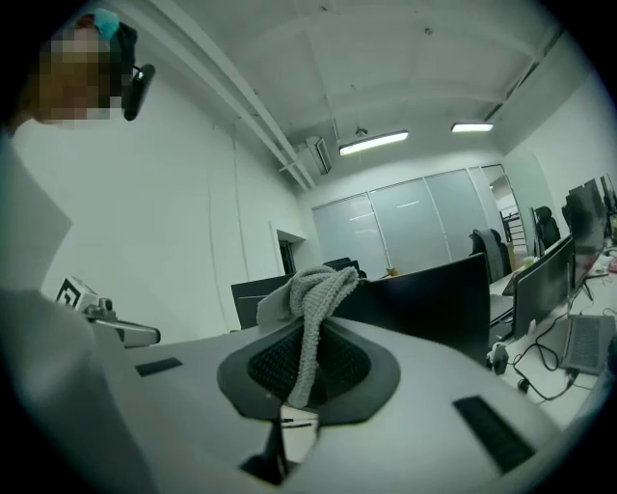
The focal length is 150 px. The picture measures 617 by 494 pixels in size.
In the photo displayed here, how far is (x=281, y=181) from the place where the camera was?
8.130ft

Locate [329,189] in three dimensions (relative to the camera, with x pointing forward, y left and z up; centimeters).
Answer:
(288.9, -37.0, 113.9)

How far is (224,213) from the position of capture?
107.7cm

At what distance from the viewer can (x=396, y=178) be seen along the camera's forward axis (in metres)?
2.478

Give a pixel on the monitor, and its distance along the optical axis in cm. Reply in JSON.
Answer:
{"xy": [435, 299], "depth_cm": 18.1}

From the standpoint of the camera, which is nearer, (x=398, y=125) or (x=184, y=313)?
(x=184, y=313)

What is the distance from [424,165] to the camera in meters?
2.293

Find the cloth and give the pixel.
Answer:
[313,310]

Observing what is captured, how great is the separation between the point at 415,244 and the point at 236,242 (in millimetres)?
2769

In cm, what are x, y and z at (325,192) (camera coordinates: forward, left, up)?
(291.1, -29.2, 108.3)

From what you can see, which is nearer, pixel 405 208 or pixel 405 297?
pixel 405 297

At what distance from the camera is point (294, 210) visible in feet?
9.046

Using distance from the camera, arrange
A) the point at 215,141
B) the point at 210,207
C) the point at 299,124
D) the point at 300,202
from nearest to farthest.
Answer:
1. the point at 210,207
2. the point at 215,141
3. the point at 299,124
4. the point at 300,202

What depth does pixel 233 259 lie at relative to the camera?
1.079m

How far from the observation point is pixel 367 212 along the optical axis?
103.68 inches

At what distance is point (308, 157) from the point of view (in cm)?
235.7

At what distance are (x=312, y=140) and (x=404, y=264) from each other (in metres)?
2.670

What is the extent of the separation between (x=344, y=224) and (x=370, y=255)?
2.500 ft

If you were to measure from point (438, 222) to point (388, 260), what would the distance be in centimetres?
122.1
